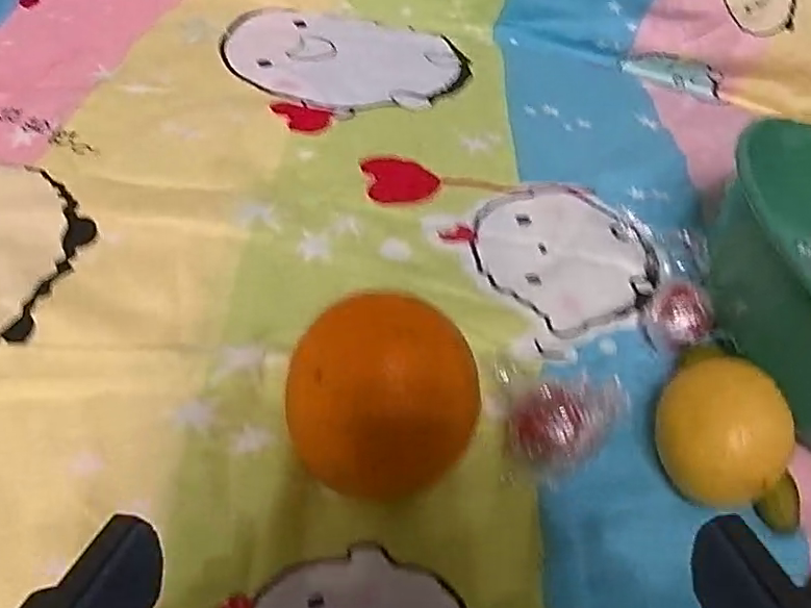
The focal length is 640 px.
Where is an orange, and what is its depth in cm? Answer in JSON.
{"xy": [381, 396], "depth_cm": 17.1}
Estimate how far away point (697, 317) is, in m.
0.26
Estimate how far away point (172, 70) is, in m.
0.34
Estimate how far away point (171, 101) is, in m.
0.31
